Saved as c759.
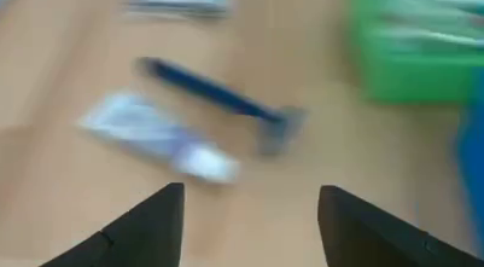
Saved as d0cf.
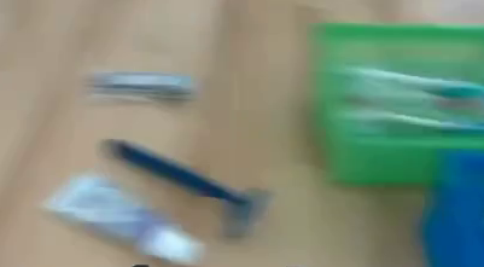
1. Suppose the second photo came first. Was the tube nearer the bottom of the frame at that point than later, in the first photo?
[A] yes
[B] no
A
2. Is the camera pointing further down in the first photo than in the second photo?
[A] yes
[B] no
A
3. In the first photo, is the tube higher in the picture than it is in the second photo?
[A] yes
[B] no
A
